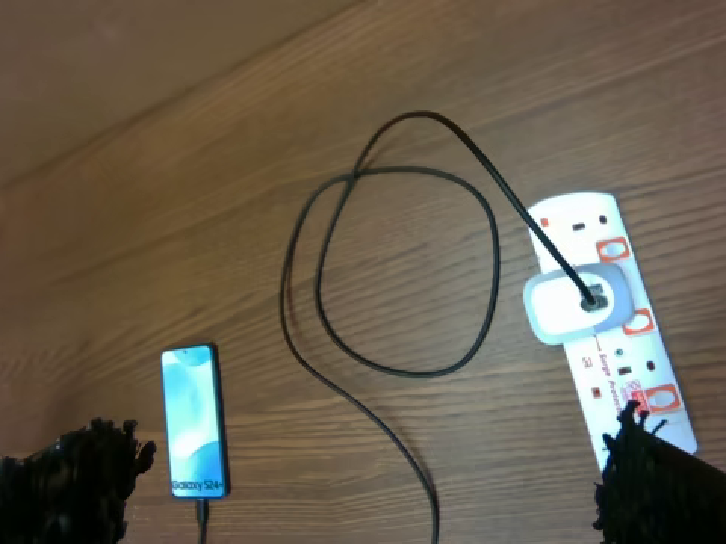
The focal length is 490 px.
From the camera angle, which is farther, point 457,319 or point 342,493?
point 342,493

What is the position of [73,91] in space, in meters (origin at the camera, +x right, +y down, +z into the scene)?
(-0.326, -0.204, 0.555)

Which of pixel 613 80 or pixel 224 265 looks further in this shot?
pixel 224 265

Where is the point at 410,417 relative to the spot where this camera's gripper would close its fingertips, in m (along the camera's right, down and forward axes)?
(0.041, 0.095, 0.341)

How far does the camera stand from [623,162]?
0.379 m

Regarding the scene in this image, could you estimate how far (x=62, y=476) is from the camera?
0.243ft

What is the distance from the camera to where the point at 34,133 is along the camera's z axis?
62.0 centimetres

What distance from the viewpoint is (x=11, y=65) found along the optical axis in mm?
501

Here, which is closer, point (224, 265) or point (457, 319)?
point (457, 319)

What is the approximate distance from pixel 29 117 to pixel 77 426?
0.382 metres

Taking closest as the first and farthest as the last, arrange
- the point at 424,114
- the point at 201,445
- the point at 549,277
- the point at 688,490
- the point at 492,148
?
the point at 688,490
the point at 549,277
the point at 492,148
the point at 424,114
the point at 201,445

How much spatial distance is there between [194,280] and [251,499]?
24.1 cm

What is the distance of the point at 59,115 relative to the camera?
1.950 ft

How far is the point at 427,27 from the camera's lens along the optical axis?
0.460 meters

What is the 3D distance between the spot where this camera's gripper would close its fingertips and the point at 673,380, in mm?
324

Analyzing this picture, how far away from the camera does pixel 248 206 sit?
53.2 centimetres

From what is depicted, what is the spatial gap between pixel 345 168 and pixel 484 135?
5.42 inches

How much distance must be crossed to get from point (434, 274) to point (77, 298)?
476mm

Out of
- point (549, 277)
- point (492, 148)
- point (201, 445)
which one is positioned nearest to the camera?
point (549, 277)

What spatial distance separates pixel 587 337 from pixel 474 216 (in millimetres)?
137

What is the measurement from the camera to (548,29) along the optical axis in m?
0.412

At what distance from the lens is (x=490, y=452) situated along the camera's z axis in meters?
0.405

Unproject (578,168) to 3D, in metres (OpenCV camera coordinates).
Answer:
(0.175, -0.084, 0.394)

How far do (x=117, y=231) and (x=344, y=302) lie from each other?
1.085ft

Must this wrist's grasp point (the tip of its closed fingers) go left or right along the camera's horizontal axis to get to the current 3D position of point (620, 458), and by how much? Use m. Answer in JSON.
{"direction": "right", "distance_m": 0.046}

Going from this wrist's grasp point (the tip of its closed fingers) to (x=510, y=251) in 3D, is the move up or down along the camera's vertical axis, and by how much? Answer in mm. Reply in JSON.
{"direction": "up", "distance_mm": 52}

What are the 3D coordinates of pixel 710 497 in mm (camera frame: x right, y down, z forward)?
(48, 32, 67)
